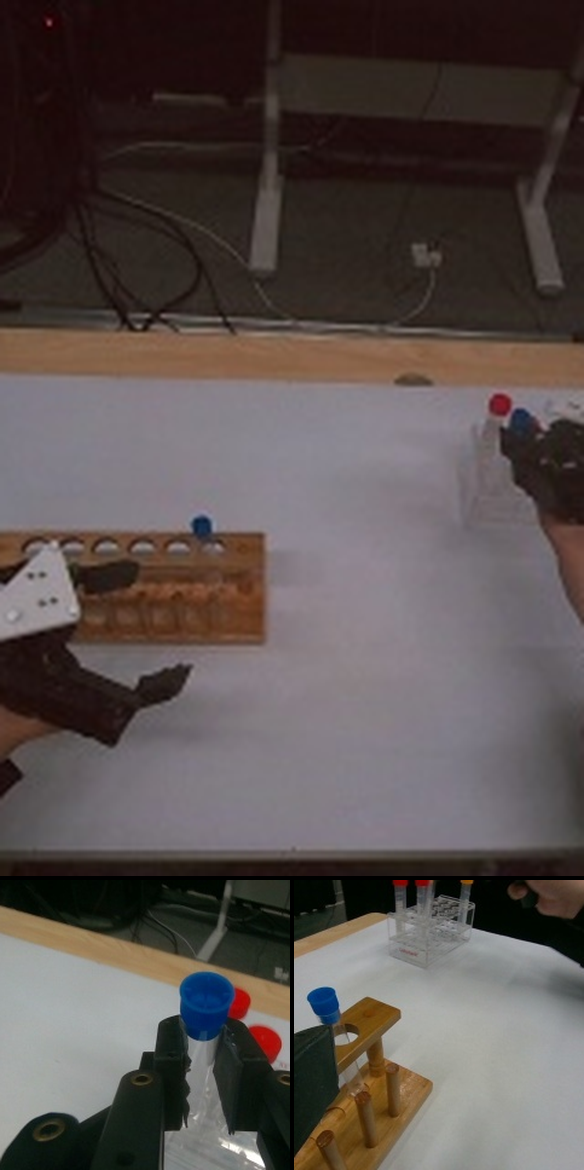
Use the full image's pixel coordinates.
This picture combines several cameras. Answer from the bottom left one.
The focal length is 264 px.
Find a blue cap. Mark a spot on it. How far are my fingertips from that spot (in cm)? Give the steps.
Where the fingertips would meet: pixel (194, 1040), depth ≈ 11.2 cm
Blue cap: pixel (207, 1003), depth ≈ 6.6 cm
Forward = object depth - fingertip depth = 6.6 - 11.2 = -4.6 cm
Right of the fingertips ≈ 0.0 cm
Down from the fingertips ≈ -1.2 cm
Distance = √(forward² + right² + down²) = √((-4.6)² + 0.0² + (-1.2)²) = 4.8 cm
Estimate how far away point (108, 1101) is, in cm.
23.8
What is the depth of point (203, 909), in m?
1.906
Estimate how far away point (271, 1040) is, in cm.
13.4
